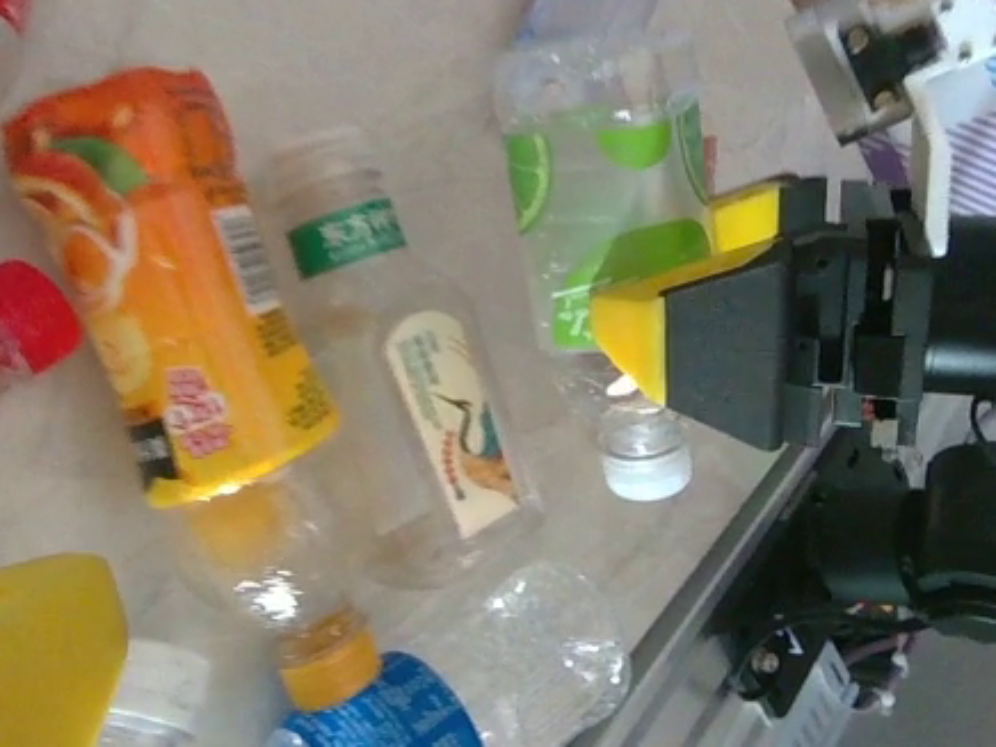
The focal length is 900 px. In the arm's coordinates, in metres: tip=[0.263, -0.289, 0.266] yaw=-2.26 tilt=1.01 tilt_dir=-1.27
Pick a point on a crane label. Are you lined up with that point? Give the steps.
Crane label: pixel (430, 394)
Where the gripper would land if it went straight down: (28, 579)
Error right in the image ≈ 0.100 m
Error up in the image ≈ 0.060 m
Image right, in the arm's axes = (cos(yaw), sin(yaw)) = (cos(-2.26), sin(-2.26)) = (-0.636, -0.772)
Image up, in the arm's axes = (-sin(yaw), cos(yaw)) = (0.772, -0.636)
Move = error right × image right + error up × image up = 0.100 × (-0.636, -0.772) + 0.060 × (0.772, -0.636) = (-0.017, -0.115) m
Goal = tip + move = (0.263, -0.289) + (-0.017, -0.115) = (0.246, -0.404) m
Distance to move = √((-0.017)² + (-0.115)²) = 0.116 m
Lined up (within 0.02 m)? 0.116 ≥ 0.02, so no
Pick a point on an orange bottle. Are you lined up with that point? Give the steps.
Orange bottle: pixel (165, 279)
Where the gripper would land if it went straight down: (28, 579)
Error right in the image ≈ 0.009 m
Error up in the image ≈ 0.082 m
Image right, in the arm's axes = (cos(yaw), sin(yaw)) = (cos(-2.26), sin(-2.26)) = (-0.636, -0.772)
Image up, in the arm's axes = (-sin(yaw), cos(yaw)) = (0.772, -0.636)
Move = error right × image right + error up × image up = 0.009 × (-0.636, -0.772) + 0.082 × (0.772, -0.636) = (0.058, -0.059) m
Goal = tip + move = (0.263, -0.289) + (0.058, -0.059) = (0.321, -0.348) m
Distance to move = √(0.058² + (-0.059)²) = 0.083 m
Lined up (within 0.02 m)? 0.083 ≥ 0.02, so no
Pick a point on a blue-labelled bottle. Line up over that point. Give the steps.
Blue-labelled bottle: pixel (384, 727)
Where the gripper would land if it went straight down: (28, 579)
Error right in the image ≈ 0.095 m
Error up in the image ≈ -0.044 m
Image right, in the arm's axes = (cos(yaw), sin(yaw)) = (cos(-2.26), sin(-2.26)) = (-0.636, -0.772)
Image up, in the arm's axes = (-sin(yaw), cos(yaw)) = (0.772, -0.636)
Move = error right × image right + error up × image up = 0.095 × (-0.636, -0.772) + (-0.044) × (0.772, -0.636) = (-0.094, -0.045) m
Goal = tip + move = (0.263, -0.289) + (-0.094, -0.045) = (0.169, -0.334) m
Distance to move = √((-0.094)² + (-0.045)²) = 0.104 m
Lined up before moving (within 0.02 m)? 0.104 ≥ 0.02, so no
